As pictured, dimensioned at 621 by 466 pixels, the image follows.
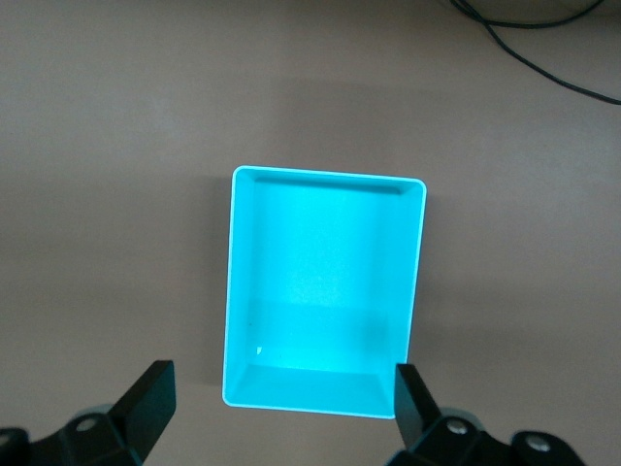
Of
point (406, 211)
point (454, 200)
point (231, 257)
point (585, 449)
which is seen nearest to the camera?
point (231, 257)

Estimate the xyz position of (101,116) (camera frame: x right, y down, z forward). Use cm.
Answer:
(-32.1, -17.8, 56.5)

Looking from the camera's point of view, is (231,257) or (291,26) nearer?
(231,257)

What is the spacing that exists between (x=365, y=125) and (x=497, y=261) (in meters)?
0.29

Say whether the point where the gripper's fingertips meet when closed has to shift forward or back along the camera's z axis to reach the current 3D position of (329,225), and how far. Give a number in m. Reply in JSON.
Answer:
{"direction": "forward", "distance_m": 0.411}

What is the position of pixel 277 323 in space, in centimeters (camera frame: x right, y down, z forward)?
(-5.5, 14.1, 59.5)

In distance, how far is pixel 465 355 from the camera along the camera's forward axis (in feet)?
1.95

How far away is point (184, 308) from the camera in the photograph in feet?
1.96

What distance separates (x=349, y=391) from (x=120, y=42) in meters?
0.62

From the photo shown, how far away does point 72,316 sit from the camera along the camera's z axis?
1.980 ft

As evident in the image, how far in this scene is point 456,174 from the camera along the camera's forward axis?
22.13 inches

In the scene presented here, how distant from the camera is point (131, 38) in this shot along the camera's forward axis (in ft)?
1.81

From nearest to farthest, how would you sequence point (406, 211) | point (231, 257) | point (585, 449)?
point (231, 257) < point (406, 211) < point (585, 449)

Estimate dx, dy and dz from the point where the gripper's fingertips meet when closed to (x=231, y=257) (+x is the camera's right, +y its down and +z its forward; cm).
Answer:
(-9.5, -3.0, 32.5)

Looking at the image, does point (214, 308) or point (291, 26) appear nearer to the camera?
point (291, 26)

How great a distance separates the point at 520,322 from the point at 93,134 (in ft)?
2.37

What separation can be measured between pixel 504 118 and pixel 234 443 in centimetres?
66.8

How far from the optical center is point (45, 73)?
0.56 m

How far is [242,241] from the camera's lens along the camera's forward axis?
0.53 metres

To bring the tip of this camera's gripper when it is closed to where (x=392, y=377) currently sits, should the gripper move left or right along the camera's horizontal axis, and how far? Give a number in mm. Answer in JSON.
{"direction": "right", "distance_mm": 126}

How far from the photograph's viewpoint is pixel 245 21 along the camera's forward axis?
1.784 ft

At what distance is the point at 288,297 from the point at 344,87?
0.33 m

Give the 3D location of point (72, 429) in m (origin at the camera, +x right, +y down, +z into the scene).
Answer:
(-0.066, 0.054, 0.102)

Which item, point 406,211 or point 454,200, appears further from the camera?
point 454,200

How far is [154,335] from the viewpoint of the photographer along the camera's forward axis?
1.980 ft

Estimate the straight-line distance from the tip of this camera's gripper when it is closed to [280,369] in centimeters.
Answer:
46.1

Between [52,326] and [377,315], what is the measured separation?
0.53 m
